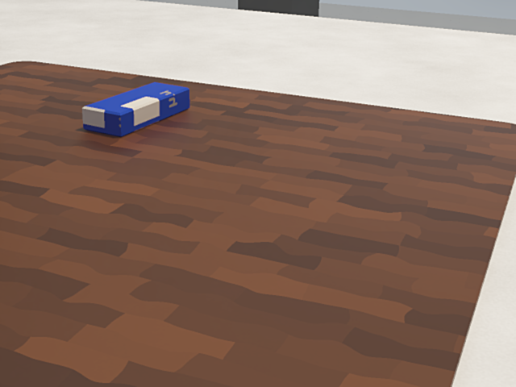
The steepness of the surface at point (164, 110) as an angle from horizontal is 90°.
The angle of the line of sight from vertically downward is 68°.
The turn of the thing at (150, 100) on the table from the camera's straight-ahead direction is 27°.
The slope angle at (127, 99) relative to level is 0°.
